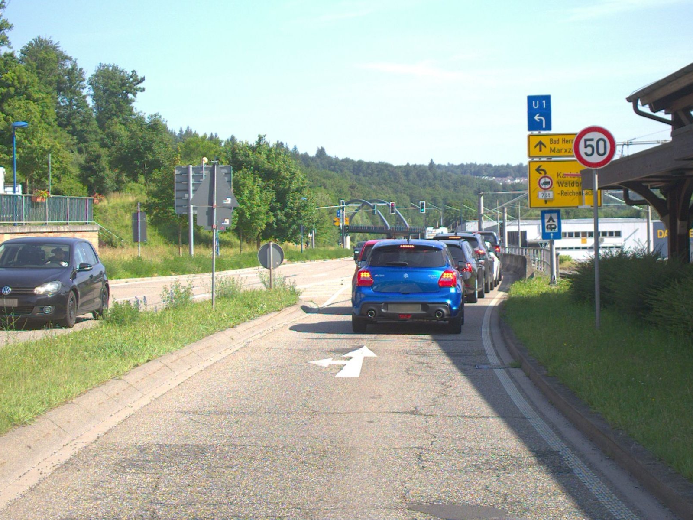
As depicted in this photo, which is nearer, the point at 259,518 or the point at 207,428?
the point at 259,518

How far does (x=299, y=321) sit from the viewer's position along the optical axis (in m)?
25.3

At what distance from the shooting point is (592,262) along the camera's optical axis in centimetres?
2853

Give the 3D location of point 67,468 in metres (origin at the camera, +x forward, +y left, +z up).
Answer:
(9.29, 1.75, -1.30)

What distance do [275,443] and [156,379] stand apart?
4023 mm

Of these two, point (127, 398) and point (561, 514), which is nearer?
point (561, 514)

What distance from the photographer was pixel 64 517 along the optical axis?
7.62m

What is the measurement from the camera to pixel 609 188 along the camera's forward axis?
36416 mm

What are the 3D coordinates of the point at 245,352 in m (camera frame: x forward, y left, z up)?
(18.67, 1.27, -1.15)

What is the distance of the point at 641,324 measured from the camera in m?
21.3

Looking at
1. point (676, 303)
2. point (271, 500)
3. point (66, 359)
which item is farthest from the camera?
point (676, 303)

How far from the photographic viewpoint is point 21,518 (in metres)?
7.67

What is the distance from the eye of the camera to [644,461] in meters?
9.30

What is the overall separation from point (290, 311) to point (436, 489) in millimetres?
17660

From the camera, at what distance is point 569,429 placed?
11.5 metres

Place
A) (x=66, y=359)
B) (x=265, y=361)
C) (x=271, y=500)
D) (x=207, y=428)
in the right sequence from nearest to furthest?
(x=271, y=500) < (x=207, y=428) < (x=66, y=359) < (x=265, y=361)

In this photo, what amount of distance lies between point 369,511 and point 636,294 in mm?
14913

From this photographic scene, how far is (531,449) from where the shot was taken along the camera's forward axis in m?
10.3

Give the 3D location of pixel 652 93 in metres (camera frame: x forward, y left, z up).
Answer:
(29.55, -6.08, 3.29)

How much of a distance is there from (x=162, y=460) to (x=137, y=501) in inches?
61.6

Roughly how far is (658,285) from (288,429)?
11.5 m

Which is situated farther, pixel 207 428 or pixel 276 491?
pixel 207 428

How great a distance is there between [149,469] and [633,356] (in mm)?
8277
